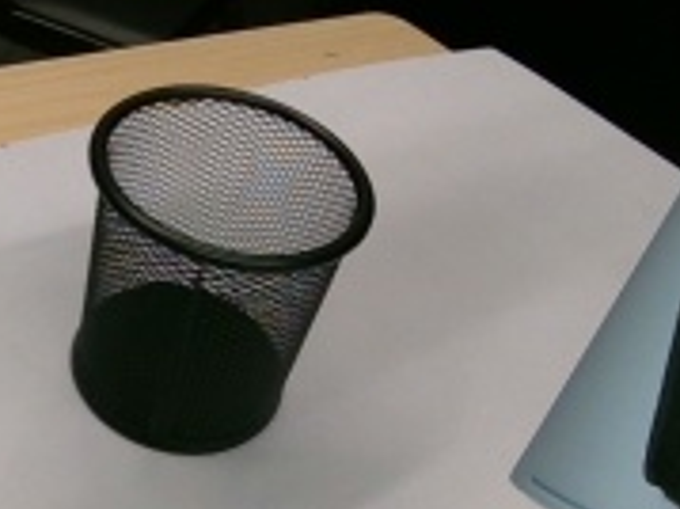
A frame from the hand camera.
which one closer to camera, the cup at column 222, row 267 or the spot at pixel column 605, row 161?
The cup at column 222, row 267.
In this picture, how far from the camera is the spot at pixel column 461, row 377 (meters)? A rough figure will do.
About 0.37 m.
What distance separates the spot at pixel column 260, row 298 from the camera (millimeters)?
About 242 mm.
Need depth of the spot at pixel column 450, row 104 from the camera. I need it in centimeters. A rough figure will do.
About 56 cm.
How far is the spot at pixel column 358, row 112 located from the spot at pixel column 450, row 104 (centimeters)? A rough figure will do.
About 8 cm.
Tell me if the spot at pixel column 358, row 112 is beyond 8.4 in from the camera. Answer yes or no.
Yes.
